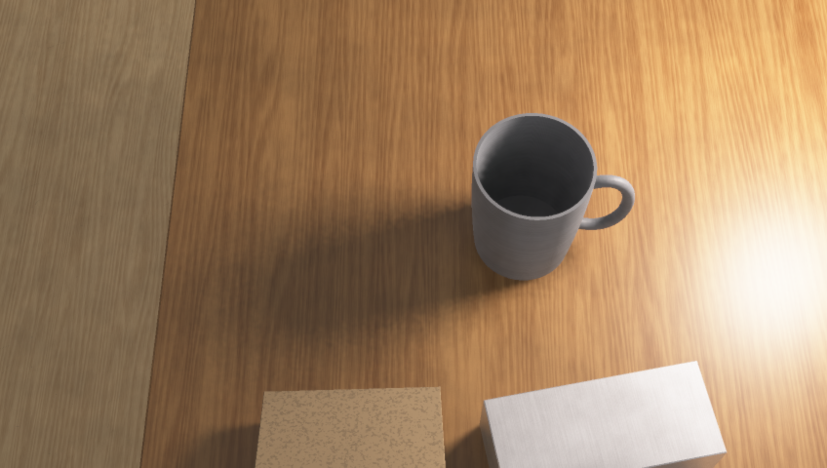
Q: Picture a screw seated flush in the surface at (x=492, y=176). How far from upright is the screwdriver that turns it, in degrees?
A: 86
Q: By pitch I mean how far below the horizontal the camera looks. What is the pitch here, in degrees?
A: 63
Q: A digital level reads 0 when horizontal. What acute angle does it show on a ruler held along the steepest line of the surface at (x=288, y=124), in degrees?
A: 0
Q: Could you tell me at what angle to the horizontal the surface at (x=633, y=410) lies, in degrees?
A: 0
